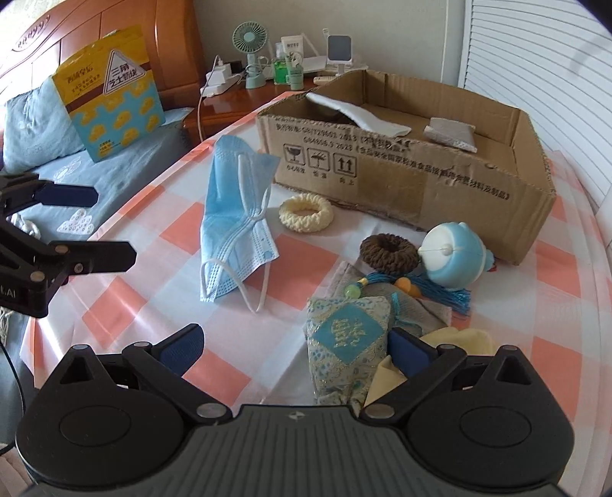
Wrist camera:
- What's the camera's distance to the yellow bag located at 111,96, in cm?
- The depth is 48.9cm.
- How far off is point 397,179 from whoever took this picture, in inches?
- Close to 7.7in.
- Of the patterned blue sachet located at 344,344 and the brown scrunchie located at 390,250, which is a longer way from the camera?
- The brown scrunchie, I'd say.
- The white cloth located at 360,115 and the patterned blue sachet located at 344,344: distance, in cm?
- Straight line: 23.2cm.
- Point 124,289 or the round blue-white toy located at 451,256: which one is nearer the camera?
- The round blue-white toy located at 451,256 is closer to the camera.
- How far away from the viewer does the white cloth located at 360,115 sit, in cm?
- 26.2cm.
